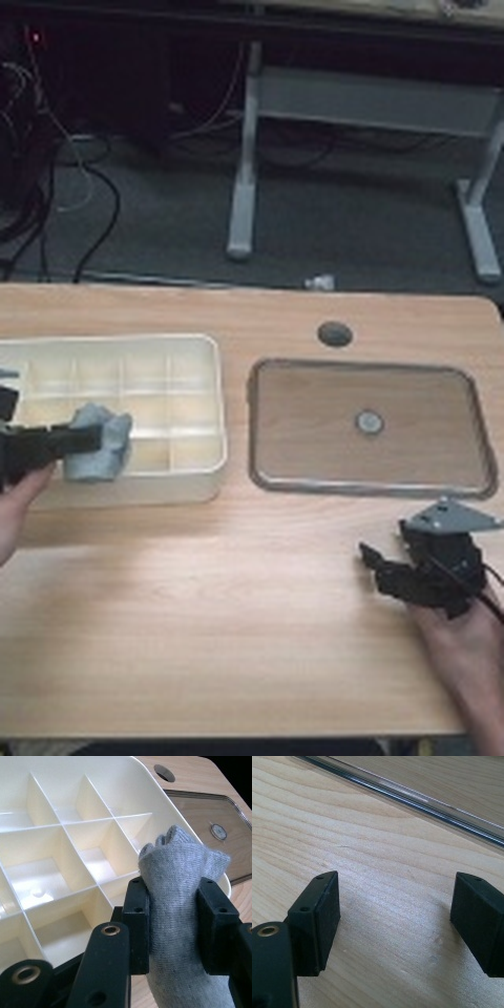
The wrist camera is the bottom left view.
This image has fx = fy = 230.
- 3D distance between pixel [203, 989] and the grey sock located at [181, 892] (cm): 4
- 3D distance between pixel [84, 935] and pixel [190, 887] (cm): 18
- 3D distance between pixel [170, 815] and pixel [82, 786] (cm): 12
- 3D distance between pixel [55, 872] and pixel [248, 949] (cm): 24
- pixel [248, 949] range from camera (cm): 6
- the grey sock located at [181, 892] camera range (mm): 95
